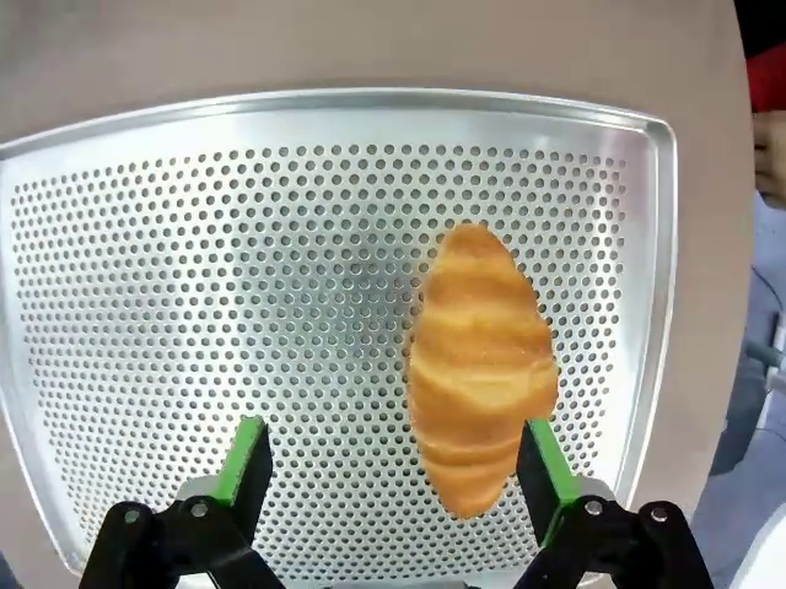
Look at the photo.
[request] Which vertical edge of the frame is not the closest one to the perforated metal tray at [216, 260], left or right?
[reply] Right
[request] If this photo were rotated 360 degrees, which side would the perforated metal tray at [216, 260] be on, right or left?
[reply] Left
